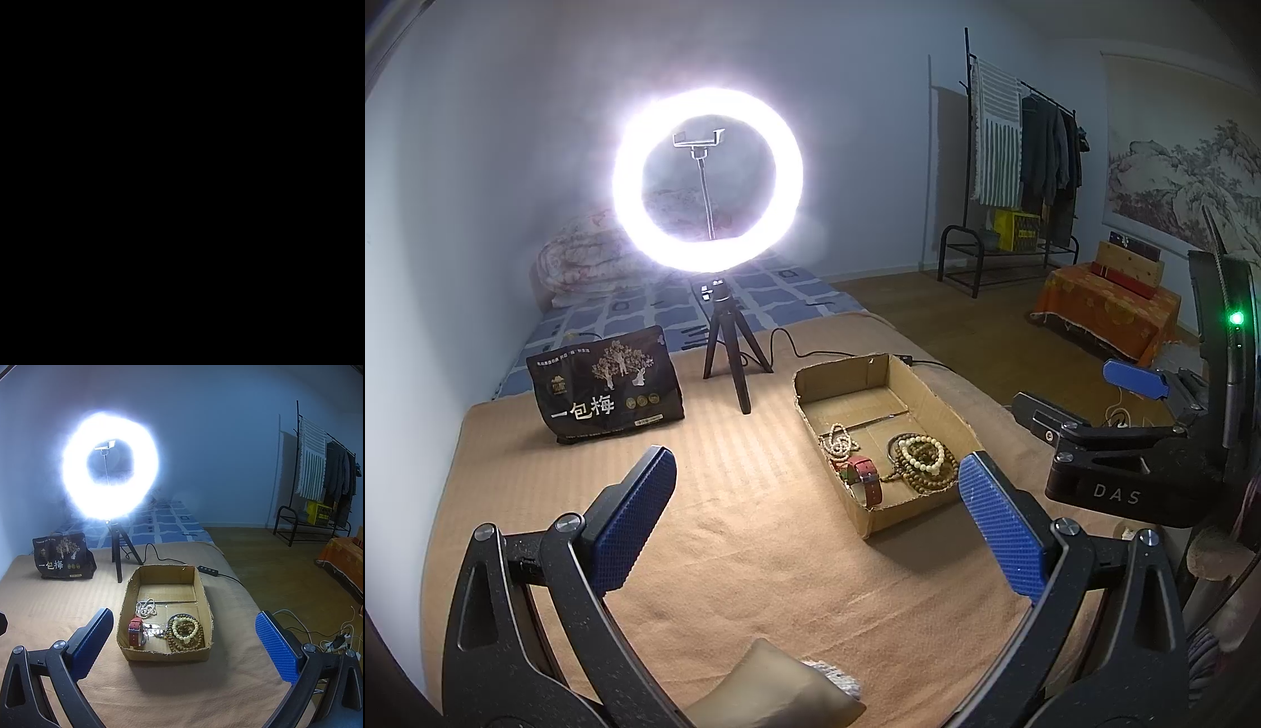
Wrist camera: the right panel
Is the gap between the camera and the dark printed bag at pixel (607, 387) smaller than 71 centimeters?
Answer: Yes
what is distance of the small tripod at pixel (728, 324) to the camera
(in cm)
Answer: 51 centimeters
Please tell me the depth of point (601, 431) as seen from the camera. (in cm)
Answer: 45 centimeters
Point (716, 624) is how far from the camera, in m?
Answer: 0.24 meters
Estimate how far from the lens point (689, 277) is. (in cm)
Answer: 119 centimeters
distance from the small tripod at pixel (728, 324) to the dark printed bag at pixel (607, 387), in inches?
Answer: 8 inches
